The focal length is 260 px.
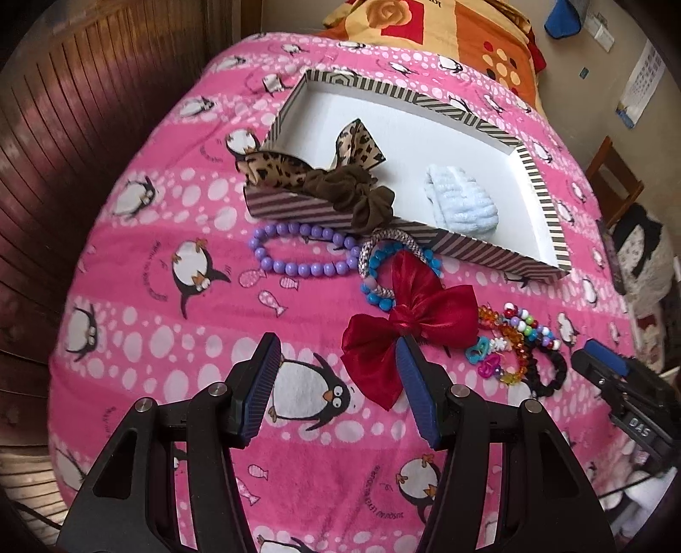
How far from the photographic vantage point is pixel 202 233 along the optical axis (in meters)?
0.186

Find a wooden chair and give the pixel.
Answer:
(613,170)

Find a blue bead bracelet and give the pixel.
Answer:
[385,305]

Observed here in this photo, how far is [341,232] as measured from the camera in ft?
0.671

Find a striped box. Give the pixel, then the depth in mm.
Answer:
(549, 221), 239 mm

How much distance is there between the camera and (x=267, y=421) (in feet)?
0.480

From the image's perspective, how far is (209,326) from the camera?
0.532ft

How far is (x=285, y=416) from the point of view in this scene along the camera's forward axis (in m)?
0.150

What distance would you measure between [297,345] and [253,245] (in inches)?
3.11

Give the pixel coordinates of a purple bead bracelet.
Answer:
(298, 251)

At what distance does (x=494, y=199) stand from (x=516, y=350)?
0.589 ft

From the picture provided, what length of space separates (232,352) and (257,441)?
0.062m

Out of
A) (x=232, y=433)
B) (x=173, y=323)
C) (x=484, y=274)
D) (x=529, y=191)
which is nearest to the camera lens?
(x=232, y=433)

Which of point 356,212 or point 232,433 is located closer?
point 232,433

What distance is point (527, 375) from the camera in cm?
18.4

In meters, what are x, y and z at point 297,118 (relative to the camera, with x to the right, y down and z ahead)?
(-0.044, -0.178, 0.249)

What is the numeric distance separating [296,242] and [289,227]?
0.013 meters

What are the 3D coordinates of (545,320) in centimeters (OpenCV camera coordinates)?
(22.4, 4.4, 21.5)

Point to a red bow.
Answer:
[404,328]

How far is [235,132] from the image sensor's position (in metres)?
0.230

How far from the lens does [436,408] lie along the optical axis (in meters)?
0.070

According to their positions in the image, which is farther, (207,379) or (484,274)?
(484,274)

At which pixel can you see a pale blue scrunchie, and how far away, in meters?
(462, 204), 0.196 meters
